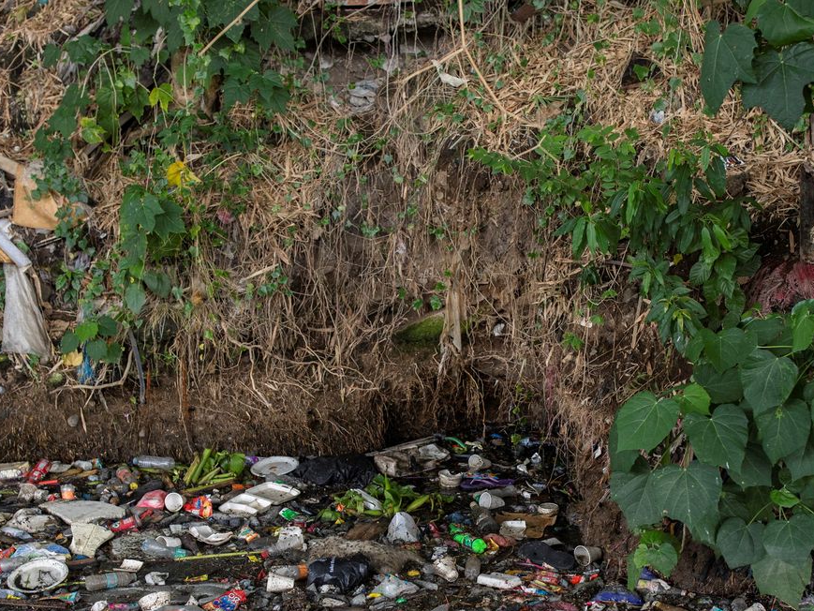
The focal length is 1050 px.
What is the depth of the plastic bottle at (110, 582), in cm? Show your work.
Opposite edges: (84, 584), (136, 575)
Real span ≈ 17.0 cm
Span in the image = sqrt((136 - 84)^2 + (584 - 575)^2) = 53 px
Distance from the camera = focal length * real span / span in the image = 1050 * 17.0 / 53 = 336.8 cm
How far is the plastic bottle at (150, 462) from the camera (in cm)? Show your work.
Opposite edges: (131, 461), (175, 464)
Real span ≈ 17.7 cm
Span in the image = sqrt((175 - 131)^2 + (464 - 461)^2) = 44 px
Distance from the camera = focal length * real span / span in the image = 1050 * 17.7 / 44 = 422.4 cm
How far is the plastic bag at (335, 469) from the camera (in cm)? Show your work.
Opposite edges: (293, 474), (377, 470)
Real span ≈ 33.1 cm
Span in the image = sqrt((377 - 293)^2 + (474 - 470)^2) = 84 px
Distance from the camera = focal length * real span / span in the image = 1050 * 33.1 / 84 = 413.8 cm
